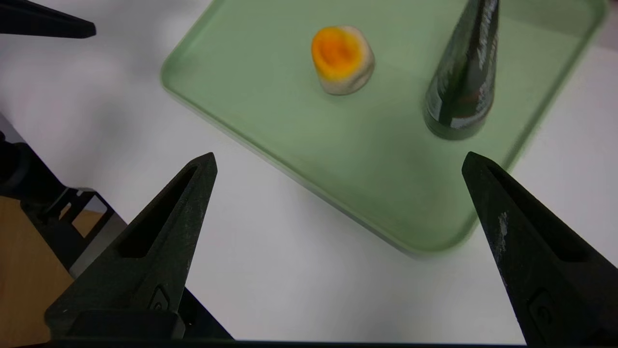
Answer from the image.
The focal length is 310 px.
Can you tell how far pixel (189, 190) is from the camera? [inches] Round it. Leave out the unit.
4
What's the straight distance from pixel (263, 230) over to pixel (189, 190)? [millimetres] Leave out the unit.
195
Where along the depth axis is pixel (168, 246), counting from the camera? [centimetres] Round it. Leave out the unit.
8
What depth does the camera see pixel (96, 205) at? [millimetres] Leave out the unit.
505
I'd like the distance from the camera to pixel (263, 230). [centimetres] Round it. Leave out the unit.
28
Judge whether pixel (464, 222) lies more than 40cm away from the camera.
no
